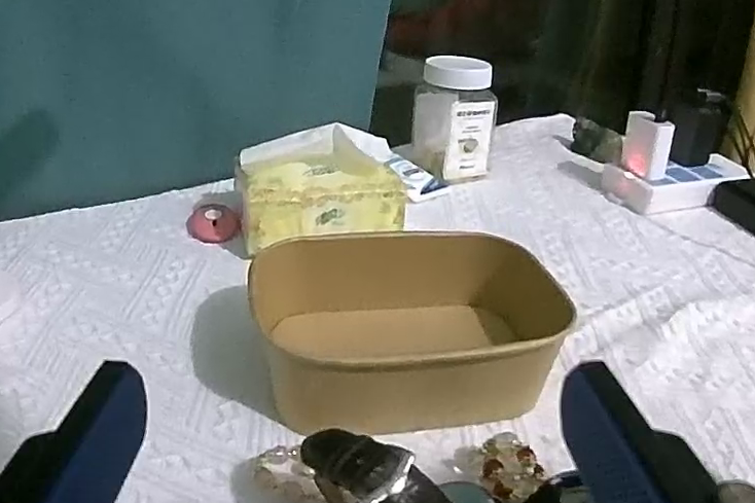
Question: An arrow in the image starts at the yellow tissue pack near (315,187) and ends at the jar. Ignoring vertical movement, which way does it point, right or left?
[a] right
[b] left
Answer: a

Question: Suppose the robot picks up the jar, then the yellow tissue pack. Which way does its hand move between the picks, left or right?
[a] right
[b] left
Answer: b

